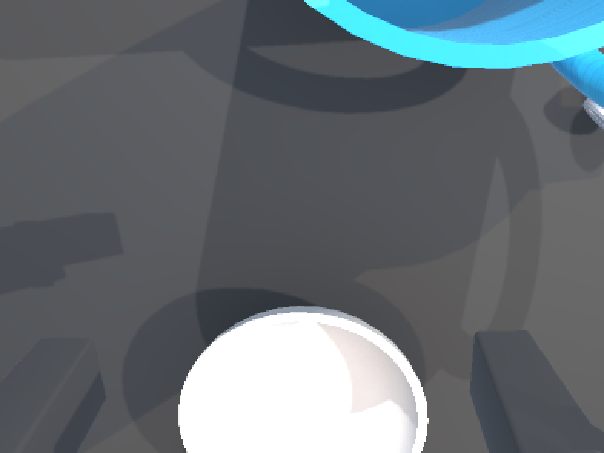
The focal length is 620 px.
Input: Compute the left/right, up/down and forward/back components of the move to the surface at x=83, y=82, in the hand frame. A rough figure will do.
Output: left: 3 in, up: 1 in, forward: 4 in
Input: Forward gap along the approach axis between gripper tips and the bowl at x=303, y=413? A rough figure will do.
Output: 4 in
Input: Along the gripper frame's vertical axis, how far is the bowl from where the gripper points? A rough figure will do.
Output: down: 3 in
